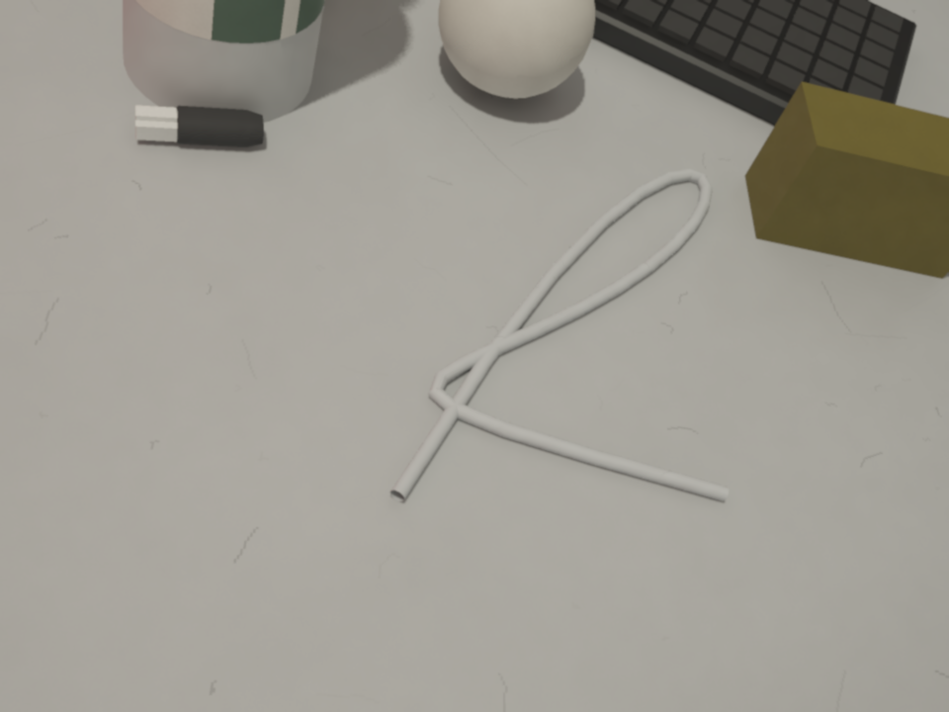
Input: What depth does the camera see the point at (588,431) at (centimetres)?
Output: 37.6
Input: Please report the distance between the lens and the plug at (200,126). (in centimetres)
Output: 40.4
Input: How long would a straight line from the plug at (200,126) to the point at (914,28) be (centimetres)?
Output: 39.5
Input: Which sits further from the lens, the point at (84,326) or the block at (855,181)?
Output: block at (855,181)
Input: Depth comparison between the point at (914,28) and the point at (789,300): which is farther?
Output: point at (914,28)
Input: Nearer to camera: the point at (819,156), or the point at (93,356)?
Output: point at (93,356)
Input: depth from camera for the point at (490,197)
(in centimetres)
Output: 43.6
